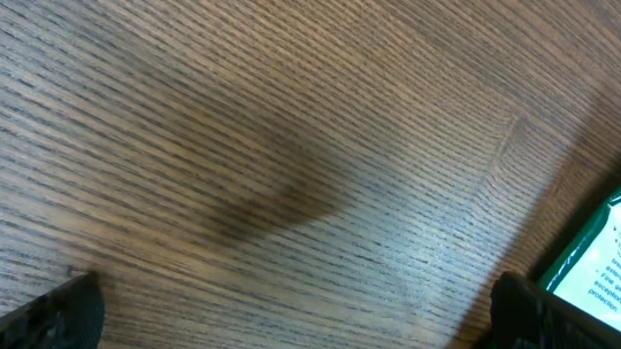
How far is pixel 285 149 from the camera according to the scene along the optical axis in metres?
0.110

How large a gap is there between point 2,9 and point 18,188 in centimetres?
4.1

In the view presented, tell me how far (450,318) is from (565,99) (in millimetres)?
97

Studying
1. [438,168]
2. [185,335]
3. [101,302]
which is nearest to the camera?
[101,302]

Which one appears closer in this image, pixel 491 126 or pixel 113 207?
pixel 113 207

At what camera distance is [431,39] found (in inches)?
4.74

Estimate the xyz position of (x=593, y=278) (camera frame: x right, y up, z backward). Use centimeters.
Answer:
(11.0, -4.0, -14.8)

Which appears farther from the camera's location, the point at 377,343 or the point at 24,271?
the point at 377,343

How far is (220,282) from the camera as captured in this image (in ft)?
0.364

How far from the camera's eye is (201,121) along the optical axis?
0.100 m

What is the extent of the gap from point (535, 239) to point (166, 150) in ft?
0.482

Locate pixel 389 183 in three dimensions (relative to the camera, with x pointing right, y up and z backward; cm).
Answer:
(2.6, -0.3, -12.5)

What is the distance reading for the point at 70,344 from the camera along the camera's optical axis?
0.077 metres

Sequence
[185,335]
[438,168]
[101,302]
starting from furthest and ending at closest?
[438,168] > [185,335] > [101,302]

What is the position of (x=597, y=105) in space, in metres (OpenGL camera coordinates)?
(0.117, 0.028, -0.154)

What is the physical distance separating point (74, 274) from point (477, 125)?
13.5cm

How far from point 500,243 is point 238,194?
0.350 ft

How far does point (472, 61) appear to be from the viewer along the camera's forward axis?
0.419 ft

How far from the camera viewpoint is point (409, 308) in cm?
14.0

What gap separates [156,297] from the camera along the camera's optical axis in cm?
10.5

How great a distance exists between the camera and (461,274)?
14.6 centimetres

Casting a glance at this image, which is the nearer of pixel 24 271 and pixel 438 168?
pixel 24 271

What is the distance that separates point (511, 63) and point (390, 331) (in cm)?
10.6
